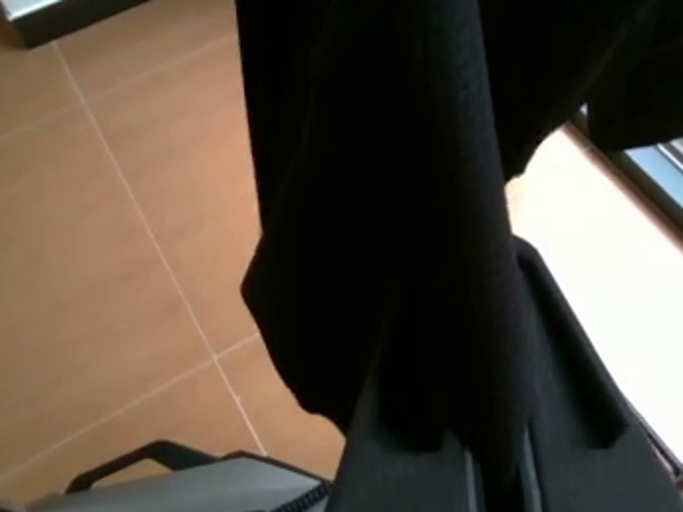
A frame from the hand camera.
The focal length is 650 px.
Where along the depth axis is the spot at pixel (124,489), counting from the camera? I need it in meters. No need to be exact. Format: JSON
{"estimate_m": 1.0}
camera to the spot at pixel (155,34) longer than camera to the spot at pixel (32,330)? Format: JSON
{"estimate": true}
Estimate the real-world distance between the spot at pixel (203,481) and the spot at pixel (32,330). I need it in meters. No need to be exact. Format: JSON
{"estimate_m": 0.6}
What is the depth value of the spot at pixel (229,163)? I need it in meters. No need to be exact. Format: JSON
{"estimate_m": 1.5}
